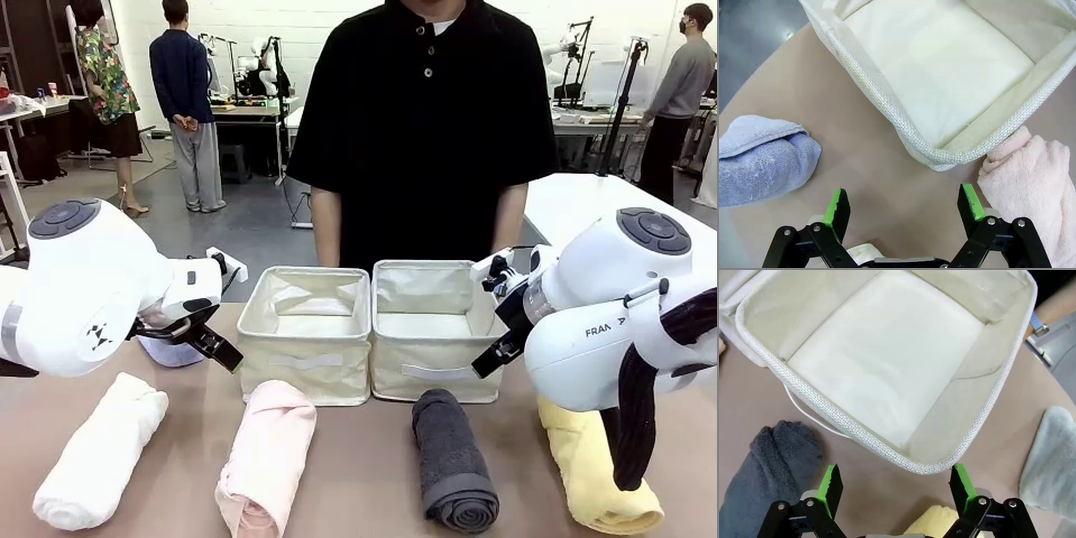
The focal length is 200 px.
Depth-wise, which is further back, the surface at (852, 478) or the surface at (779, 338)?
The surface at (852, 478) lies farther out.

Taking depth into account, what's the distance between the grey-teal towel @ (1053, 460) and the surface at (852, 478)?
Best guess: 28.5 cm.

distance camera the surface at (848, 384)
The camera is 25.6 cm from the surface at (848, 384).

